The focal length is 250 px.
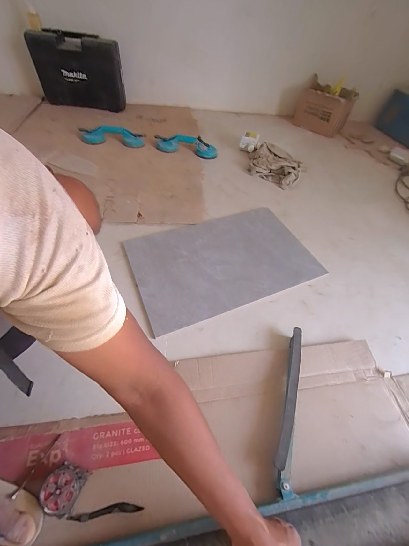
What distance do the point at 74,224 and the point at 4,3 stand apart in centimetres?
206.7

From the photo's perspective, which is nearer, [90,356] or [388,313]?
[90,356]

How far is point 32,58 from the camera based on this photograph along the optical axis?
1.505 meters

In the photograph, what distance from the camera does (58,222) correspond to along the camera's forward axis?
0.627ft

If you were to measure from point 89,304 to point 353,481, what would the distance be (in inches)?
23.75

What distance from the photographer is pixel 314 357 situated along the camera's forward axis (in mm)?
654

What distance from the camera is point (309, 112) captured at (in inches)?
60.67

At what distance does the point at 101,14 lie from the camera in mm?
1115

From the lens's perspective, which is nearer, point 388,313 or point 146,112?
point 388,313

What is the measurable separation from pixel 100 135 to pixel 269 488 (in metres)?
1.503

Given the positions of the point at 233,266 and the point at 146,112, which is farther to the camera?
the point at 146,112

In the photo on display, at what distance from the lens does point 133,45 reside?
1.235 meters

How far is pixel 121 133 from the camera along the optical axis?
124.1 cm

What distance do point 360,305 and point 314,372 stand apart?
29.6 centimetres

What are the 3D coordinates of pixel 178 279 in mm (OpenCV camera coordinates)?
(-81, 17, 766)

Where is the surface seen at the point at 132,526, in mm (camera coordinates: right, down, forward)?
(-122, 429, 441)

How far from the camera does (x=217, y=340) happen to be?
0.663 meters

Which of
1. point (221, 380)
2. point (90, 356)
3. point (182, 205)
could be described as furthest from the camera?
point (182, 205)

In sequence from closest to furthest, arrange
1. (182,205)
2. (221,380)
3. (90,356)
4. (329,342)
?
(90,356), (221,380), (329,342), (182,205)

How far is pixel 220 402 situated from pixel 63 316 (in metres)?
0.478

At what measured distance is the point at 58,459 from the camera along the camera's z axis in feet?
1.605

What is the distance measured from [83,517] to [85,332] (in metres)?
0.444

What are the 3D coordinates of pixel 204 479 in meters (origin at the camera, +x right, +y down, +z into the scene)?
(0.000, 0.258, 0.324)
